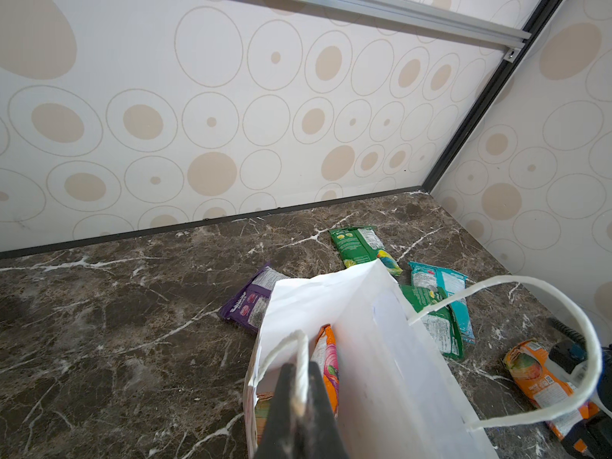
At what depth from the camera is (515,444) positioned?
1.426 ft

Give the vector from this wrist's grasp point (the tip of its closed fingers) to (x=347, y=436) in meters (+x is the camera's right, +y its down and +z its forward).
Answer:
(0.050, 0.170, 0.200)

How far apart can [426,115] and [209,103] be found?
58.6cm

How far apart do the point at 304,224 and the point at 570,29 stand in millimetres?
748

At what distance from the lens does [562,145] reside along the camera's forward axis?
25.69 inches

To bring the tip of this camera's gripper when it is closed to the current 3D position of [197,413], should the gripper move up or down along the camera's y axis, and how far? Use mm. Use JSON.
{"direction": "down", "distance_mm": 192}

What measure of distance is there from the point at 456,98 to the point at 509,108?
149 millimetres

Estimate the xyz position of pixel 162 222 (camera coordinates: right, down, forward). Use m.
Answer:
(-0.325, -0.014, 0.572)

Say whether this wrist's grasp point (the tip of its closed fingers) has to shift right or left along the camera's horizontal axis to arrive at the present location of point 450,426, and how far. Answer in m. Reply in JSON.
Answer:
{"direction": "right", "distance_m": 0.108}

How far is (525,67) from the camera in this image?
693 millimetres

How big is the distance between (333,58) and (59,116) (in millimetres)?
464

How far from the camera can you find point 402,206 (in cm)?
81.5

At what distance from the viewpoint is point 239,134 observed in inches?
20.54

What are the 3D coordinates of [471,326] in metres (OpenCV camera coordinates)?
(0.343, 0.188, 0.544)

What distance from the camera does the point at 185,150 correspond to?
49.2cm

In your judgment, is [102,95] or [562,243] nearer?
[102,95]

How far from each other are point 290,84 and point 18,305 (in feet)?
1.89

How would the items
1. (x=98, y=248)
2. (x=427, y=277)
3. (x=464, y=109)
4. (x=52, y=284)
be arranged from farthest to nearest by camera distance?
(x=464, y=109) > (x=427, y=277) > (x=98, y=248) > (x=52, y=284)

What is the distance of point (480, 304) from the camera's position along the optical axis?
62.1cm

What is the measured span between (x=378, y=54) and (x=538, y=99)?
1.552ft

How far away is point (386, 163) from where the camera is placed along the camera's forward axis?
2.622ft

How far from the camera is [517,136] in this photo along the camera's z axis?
28.64 inches

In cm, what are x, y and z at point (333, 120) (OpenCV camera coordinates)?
(6.3, -23.9, 60.2)

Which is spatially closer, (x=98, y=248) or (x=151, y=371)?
(x=151, y=371)

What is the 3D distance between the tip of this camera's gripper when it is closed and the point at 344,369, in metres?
0.23

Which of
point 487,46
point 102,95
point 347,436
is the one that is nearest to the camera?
point 347,436

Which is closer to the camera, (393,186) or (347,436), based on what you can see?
(347,436)
